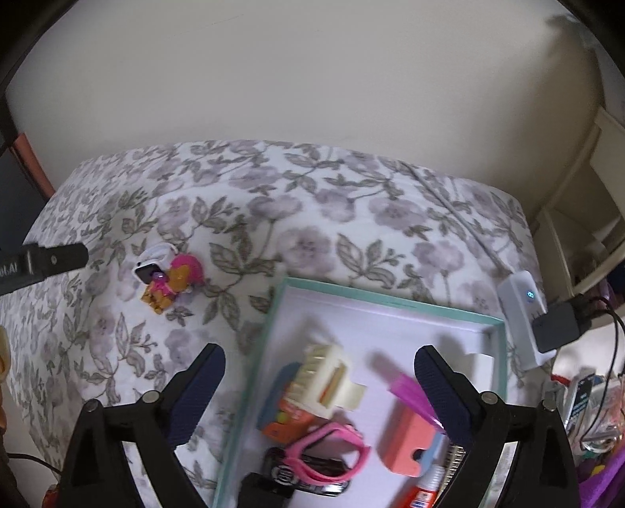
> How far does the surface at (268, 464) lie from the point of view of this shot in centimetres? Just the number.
13.1
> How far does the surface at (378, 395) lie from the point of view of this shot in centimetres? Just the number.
17.7
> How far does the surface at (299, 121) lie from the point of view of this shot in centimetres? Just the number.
37.1
